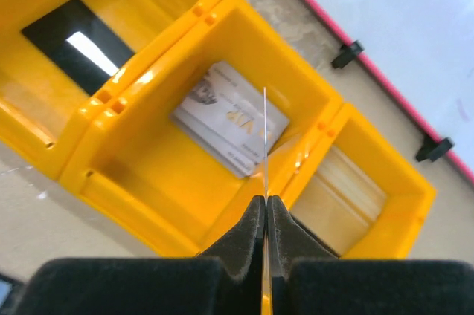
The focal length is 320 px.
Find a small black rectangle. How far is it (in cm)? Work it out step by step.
Position in the image: (71, 20)
Edge pixels: (56, 64), (100, 19)
Size in pixels = √((100 − 56)² + (64 − 19)²) = 63 px
Physical size ≈ 5.2 cm
Distance = focal length × physical size / size in pixels = 320 × 5.2 / 63 = 26.4 cm
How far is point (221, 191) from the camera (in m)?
0.286
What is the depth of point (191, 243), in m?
0.230
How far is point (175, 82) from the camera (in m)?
0.241
